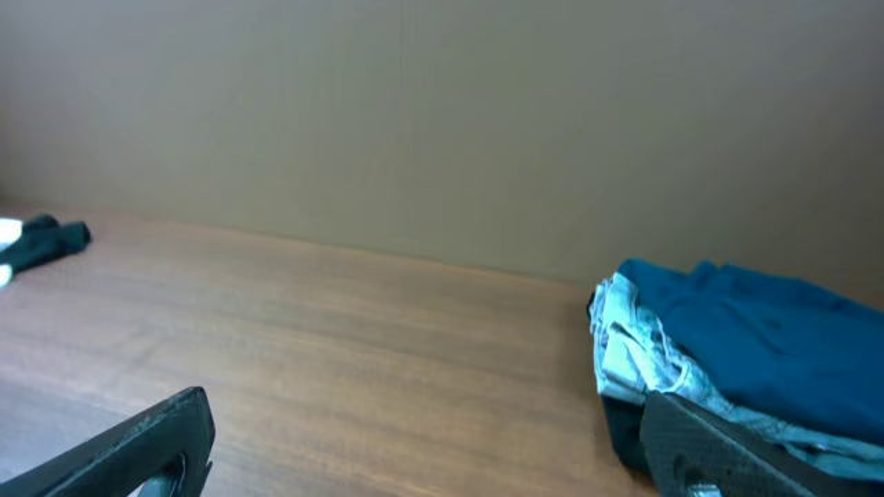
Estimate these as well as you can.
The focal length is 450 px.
<question>Swinging the camera to the right, is the dark cloth at (783, 340) lost from view later or earlier than the middle of the current shot?</question>
<answer>later</answer>
<question>Swinging the camera left or right would put the dark cloth at (783, 340) closer to the centre of view. Which is it?</question>
<answer>right</answer>
